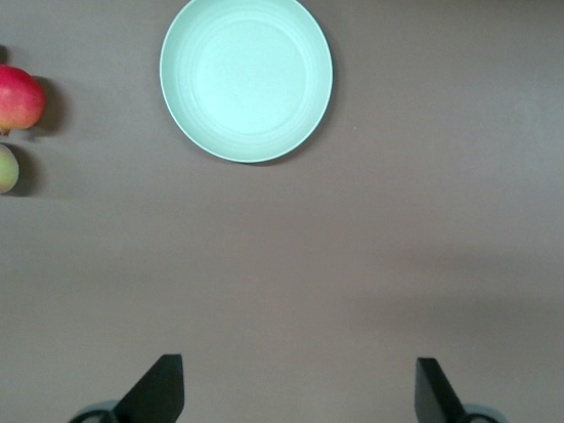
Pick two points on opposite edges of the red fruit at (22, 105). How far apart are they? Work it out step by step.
Actual span ≈ 7.2 cm
Endpoints: (22, 70), (22, 128)
Span in pixels = 128 − 70 = 58 px
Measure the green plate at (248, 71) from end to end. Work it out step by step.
Actual span ≈ 22.7 cm
Endpoints: (182, 8), (308, 134)
Span in pixels = √((308 − 182)² + (134 − 8)²) = 178 px
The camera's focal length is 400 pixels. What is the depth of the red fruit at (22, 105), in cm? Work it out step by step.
Depth = focal length × actual span ÷ span in pixels = 400 × 7.2 ÷ 58 = 49.7 cm
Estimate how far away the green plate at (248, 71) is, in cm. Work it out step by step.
Depth = focal length × actual span ÷ span in pixels = 400 × 22.7 ÷ 178 = 51.0 cm
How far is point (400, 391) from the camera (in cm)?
61.1
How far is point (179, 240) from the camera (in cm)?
57.6
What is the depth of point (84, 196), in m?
0.566
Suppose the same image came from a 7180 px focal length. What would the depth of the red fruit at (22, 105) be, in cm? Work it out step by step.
Depth = focal length × actual span ÷ span in pixels = 7180 × 7.2 ÷ 58 = 891.3 cm
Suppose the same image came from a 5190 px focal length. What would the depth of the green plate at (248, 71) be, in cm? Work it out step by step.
Depth = focal length × actual span ÷ span in pixels = 5190 × 22.7 ÷ 178 = 661.9 cm
